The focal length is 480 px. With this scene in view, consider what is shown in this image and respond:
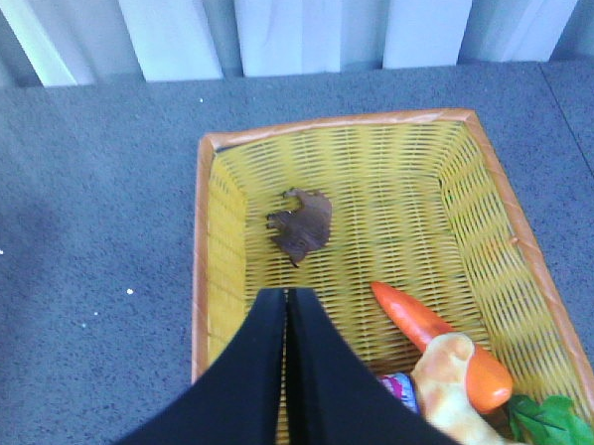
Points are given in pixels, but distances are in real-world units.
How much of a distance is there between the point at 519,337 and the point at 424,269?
100mm

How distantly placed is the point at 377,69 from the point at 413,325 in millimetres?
359

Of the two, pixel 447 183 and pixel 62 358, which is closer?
pixel 62 358

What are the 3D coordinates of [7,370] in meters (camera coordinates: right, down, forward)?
(-0.259, 0.132, 0.441)

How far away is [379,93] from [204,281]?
0.334m

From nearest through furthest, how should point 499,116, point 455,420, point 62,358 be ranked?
point 455,420
point 62,358
point 499,116

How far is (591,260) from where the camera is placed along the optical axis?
0.478m

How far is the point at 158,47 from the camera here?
0.576 m

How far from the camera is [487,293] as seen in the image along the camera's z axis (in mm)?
434

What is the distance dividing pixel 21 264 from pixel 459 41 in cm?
54.6

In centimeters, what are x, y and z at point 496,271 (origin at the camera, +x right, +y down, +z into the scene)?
(17.3, 4.2, 42.8)

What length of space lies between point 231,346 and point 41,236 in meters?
0.494

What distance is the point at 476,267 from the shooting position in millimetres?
449

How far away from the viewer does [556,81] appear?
1.948 feet

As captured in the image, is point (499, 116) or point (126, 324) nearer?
point (126, 324)

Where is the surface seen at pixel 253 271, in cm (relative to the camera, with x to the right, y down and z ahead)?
(-4.2, 4.8, 47.4)

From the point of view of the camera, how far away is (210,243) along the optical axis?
0.421 metres

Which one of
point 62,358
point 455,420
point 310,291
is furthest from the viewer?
point 62,358

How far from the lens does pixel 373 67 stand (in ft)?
2.067

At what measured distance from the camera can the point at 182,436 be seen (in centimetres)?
5.9

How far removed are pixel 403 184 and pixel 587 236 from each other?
186 millimetres

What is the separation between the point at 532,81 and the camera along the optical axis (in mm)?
595

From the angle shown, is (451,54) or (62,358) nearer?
(62,358)
